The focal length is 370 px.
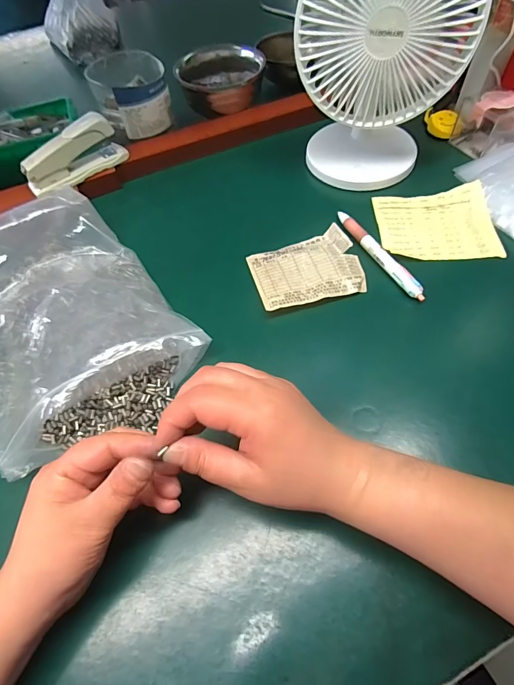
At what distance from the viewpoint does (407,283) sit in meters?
0.367

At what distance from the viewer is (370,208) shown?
0.445 meters

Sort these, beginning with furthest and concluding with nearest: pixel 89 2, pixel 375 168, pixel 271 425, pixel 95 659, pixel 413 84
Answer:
pixel 89 2 → pixel 375 168 → pixel 413 84 → pixel 95 659 → pixel 271 425

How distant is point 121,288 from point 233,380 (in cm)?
18.4

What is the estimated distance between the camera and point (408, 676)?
219mm

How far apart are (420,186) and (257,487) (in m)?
0.419

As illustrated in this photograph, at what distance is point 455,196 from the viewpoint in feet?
1.424

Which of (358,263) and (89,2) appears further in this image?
(89,2)

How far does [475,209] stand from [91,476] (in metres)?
0.465

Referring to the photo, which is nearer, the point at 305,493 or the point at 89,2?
the point at 305,493

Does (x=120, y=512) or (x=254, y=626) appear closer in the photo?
(x=120, y=512)

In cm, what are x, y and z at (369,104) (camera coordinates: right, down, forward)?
(12.0, -25.5, 39.8)

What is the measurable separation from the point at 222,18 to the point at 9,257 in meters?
1.419

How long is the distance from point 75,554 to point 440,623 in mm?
223

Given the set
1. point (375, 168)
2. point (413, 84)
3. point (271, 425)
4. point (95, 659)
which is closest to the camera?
point (271, 425)

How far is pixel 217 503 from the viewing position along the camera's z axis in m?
0.280

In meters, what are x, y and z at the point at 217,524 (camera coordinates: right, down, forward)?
(-0.029, 0.133, 0.273)

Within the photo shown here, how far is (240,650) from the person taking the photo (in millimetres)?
231

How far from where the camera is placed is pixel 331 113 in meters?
0.411

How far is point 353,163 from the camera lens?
46.8 cm

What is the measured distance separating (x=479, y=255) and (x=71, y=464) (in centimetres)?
42.0

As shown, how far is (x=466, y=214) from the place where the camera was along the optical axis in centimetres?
42.4

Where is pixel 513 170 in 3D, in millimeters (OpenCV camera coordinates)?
(290, -194, 421)
